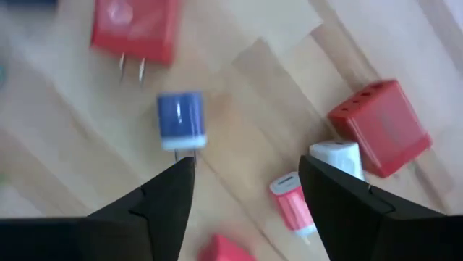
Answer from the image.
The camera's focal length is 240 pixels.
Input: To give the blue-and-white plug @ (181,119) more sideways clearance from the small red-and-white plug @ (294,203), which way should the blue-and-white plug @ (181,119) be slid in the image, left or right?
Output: left
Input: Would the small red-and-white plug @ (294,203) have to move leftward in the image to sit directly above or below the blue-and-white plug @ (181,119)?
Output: yes
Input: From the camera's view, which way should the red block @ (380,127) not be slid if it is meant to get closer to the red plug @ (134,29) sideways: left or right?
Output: right
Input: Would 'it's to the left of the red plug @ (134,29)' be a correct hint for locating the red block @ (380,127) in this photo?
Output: no
